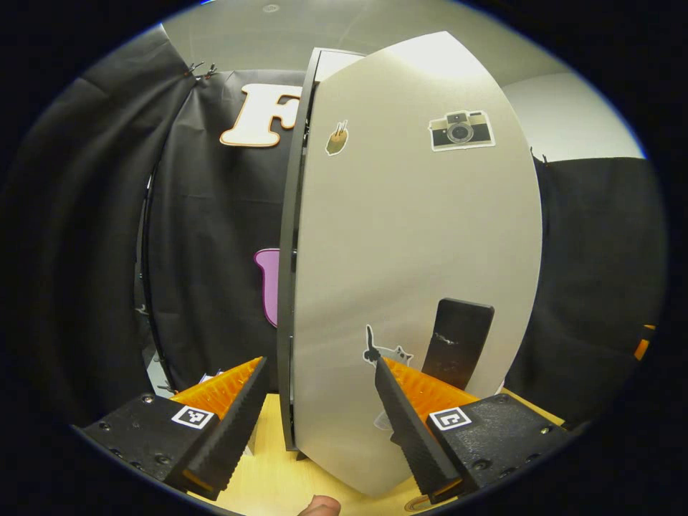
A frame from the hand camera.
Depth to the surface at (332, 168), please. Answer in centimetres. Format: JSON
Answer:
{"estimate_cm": 22.6}
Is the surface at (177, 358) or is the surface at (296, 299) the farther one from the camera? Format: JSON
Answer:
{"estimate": "surface at (177, 358)"}
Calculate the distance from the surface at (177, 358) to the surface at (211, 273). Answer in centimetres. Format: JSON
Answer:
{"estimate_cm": 33.8}
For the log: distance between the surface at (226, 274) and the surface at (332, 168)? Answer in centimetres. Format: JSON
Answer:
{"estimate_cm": 48.9}
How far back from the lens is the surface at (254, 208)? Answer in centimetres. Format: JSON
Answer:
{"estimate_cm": 56.9}
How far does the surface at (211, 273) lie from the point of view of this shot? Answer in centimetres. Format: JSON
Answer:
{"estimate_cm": 55.1}
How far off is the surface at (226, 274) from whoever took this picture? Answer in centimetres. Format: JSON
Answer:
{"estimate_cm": 56.8}
